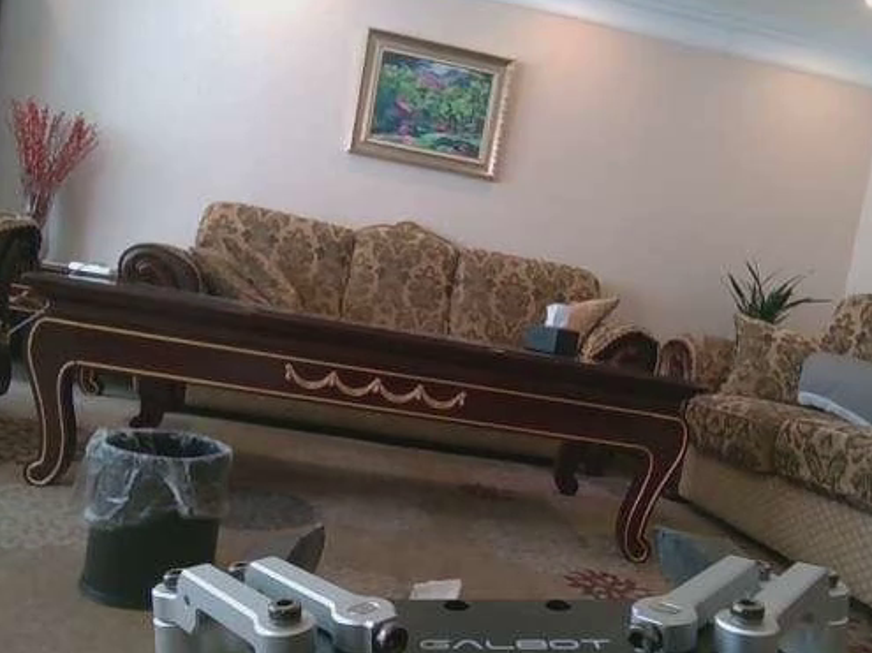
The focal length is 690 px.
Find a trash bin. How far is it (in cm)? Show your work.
Position in the image: (150, 483)
Edges: (83, 513), (216, 526)
Apparent span = sqrt((216 - 83)**2 + (526 - 513)**2) = 134 px
Real span ~ 21.1 cm
Depth = focal length * real span / apparent span = 690 * 21.1 / 134 = 108.6 cm
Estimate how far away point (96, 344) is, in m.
1.641
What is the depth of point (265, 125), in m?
3.598
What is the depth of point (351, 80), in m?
3.624
